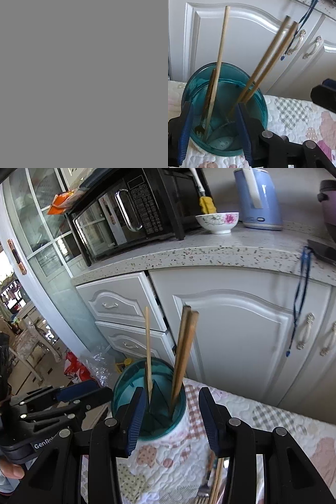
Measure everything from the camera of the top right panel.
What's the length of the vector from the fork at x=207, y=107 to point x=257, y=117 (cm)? 7.9 centimeters
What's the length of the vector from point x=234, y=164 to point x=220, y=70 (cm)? 19.0 centimeters
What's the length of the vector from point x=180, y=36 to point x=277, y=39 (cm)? 34.1 centimeters
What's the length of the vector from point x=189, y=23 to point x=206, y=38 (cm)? 7.2 centimeters
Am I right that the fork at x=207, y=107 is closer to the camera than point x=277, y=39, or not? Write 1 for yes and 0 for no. 0
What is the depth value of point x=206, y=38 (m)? 0.418 meters
